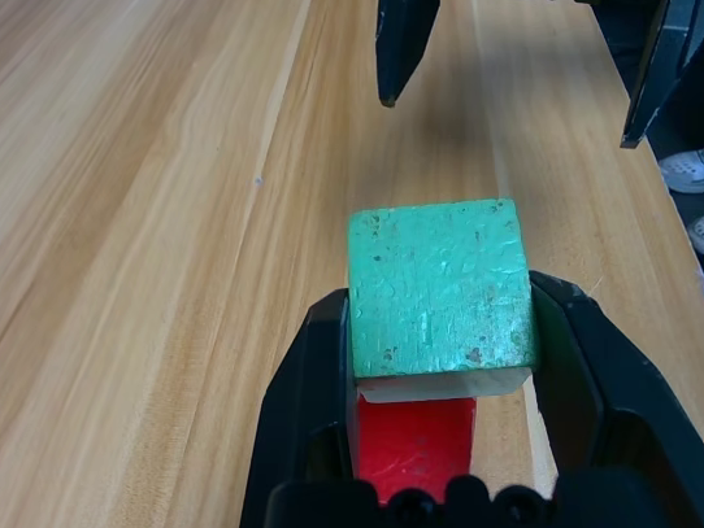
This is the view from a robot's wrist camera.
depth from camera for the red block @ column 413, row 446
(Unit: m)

The depth of the red block @ column 413, row 446 is 0.157 metres.

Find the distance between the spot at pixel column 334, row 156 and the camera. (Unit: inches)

The spot at pixel column 334, row 156 appears at a camera distance of 12.3 inches.

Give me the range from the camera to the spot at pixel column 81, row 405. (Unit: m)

The z-distance from the camera to the spot at pixel column 81, row 405 is 0.226 metres.

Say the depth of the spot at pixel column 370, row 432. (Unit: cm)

The z-distance from the camera to the spot at pixel column 370, row 432 is 16.0 centimetres.

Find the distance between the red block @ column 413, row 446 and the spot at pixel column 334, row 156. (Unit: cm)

The distance separating the red block @ column 413, row 446 and the spot at pixel column 334, row 156 is roughly 20.0 centimetres.

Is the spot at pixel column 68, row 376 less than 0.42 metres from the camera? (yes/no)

yes

